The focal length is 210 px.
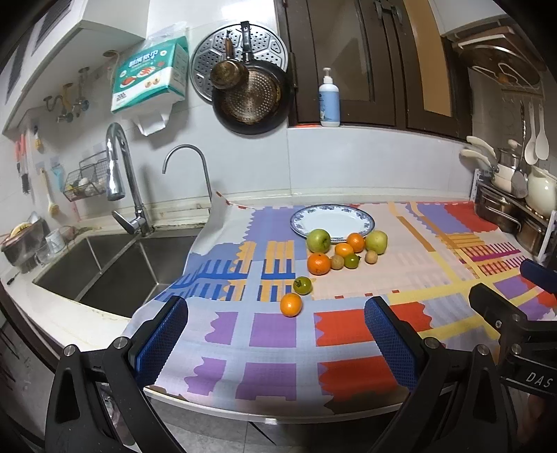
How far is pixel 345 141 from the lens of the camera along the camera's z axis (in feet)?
1.823

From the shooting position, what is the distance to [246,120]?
51.0 cm

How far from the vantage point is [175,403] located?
6.85 inches

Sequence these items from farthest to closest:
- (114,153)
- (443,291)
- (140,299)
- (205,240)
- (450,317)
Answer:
(140,299)
(205,240)
(114,153)
(443,291)
(450,317)

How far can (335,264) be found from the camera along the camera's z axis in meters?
0.373

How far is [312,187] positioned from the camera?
0.635 m

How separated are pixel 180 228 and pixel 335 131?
0.559 meters

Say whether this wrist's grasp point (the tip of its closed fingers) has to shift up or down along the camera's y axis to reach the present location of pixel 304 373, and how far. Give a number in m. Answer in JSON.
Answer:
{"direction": "down", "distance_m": 0.125}

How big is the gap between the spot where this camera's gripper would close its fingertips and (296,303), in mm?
171

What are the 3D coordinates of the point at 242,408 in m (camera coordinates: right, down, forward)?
(-0.035, 0.178, 0.167)

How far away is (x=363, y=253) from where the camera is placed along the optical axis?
16.35 inches

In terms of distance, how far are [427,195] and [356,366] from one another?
648 millimetres

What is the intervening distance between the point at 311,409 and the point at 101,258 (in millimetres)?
1030

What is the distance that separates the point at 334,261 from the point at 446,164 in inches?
23.56

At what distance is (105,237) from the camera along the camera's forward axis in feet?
2.268

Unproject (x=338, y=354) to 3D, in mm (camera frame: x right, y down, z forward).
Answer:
(77, 146, 229)

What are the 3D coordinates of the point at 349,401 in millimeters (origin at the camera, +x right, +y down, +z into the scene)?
(78, 174, 168)

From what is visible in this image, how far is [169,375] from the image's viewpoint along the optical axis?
197mm

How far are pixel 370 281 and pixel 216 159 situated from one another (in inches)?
21.19

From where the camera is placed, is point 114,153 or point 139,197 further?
point 139,197

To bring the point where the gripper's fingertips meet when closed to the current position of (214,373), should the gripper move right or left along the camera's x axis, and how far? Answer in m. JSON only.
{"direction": "left", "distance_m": 0.074}

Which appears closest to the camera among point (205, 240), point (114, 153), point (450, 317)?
point (450, 317)

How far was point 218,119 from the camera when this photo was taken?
54.6cm

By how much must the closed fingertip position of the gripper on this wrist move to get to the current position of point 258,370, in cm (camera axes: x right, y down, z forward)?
(-2.1, 12.6, 9.0)

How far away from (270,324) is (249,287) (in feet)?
0.293

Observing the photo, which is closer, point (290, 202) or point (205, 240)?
point (205, 240)

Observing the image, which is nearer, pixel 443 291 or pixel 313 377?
pixel 313 377
